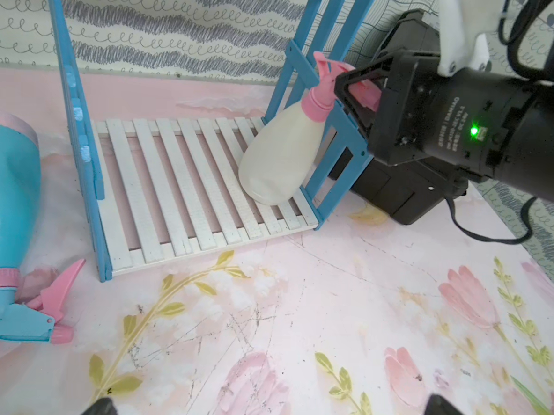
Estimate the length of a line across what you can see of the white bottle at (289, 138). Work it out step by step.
True size ≈ 18.5 cm
Opposite edges: (254, 200), (335, 61)
Size in pixels = √((335 - 254)² + (200 - 61)²) = 161 px
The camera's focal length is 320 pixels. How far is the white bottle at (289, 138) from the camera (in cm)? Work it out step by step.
Depth = focal length · true size / size in pixels = 320 · 18.5 / 161 = 36.8 cm
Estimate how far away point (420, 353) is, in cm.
41.6
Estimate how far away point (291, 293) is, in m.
0.397
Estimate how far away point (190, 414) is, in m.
0.291
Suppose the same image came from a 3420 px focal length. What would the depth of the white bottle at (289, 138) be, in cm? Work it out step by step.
Depth = focal length · true size / size in pixels = 3420 · 18.5 / 161 = 393.0 cm
